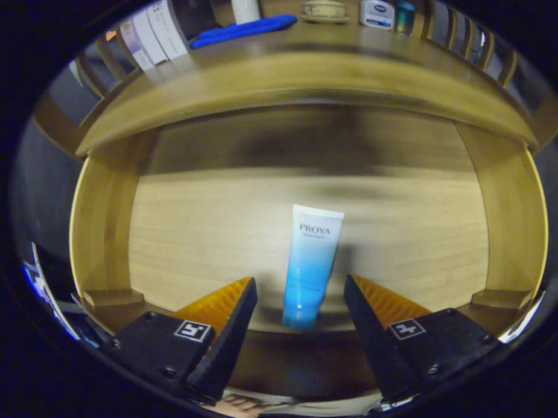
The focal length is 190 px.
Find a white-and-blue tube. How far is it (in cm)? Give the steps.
Pixel: (310, 267)
Edge pixels: (287, 265), (331, 273)
Apparent size = √((331 - 287)² + (273 - 265)²) = 45 px
True size ≈ 3.7 cm
Depth = focal length · true size / apparent size = 190 · 3.7 / 45 = 15.6 cm
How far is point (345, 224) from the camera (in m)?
0.18
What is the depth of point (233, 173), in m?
0.20
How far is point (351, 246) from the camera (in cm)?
16.9
